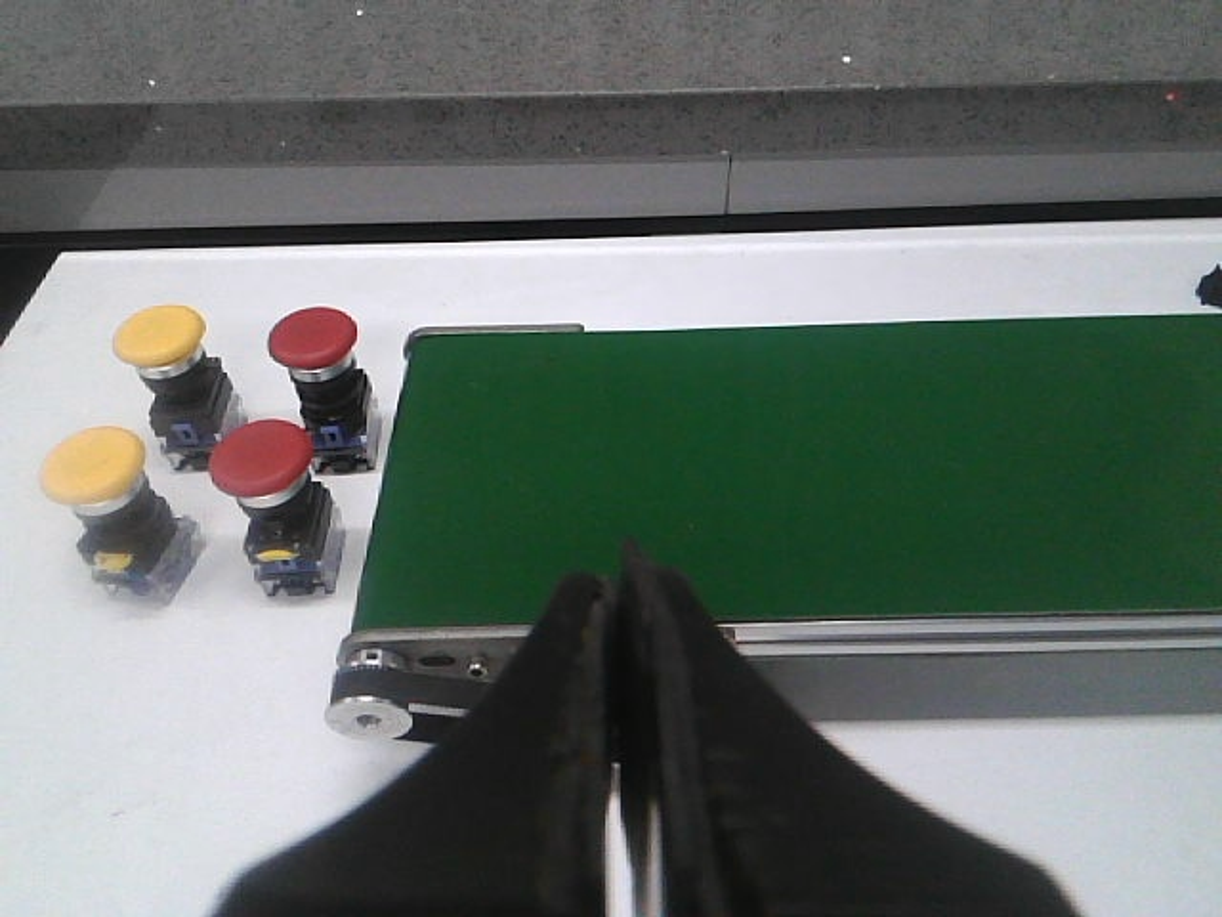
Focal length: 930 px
### Guess how far the red button near <312, 339> is from the lens.
About 16.1 in.

### Width across the red button near <312, 339>, please.
About 1.5 in.

### The yellow button near <96, 467> is how far from the camera?
About 14.2 in.

